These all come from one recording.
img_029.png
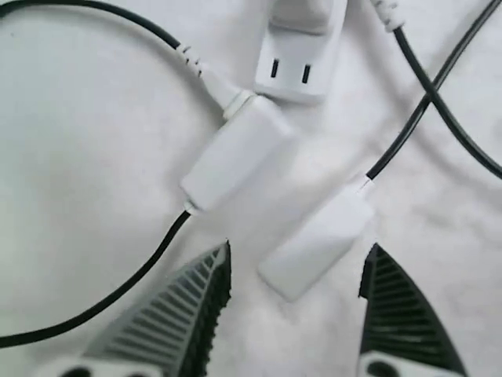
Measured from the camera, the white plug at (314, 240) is 14.0 centimeters away.
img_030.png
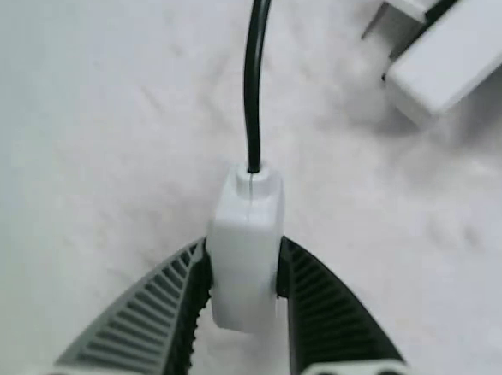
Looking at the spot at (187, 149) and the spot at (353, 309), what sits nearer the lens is the spot at (353, 309).
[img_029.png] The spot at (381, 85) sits 14.6 centimeters from the camera.
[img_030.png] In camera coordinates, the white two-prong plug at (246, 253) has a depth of 11.3 centimeters.
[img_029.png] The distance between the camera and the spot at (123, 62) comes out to 16.4 centimeters.
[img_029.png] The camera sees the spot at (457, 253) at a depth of 15.2 centimeters.
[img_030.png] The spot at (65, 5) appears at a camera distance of 21.1 centimeters.
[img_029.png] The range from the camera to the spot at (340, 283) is 16.4 centimeters.
